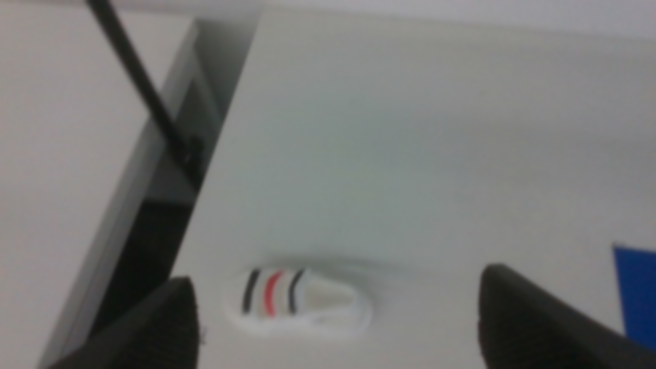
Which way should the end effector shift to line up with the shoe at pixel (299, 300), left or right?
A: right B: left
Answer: B: left
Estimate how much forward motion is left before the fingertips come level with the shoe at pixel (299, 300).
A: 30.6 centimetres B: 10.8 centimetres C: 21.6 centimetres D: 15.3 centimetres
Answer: C: 21.6 centimetres
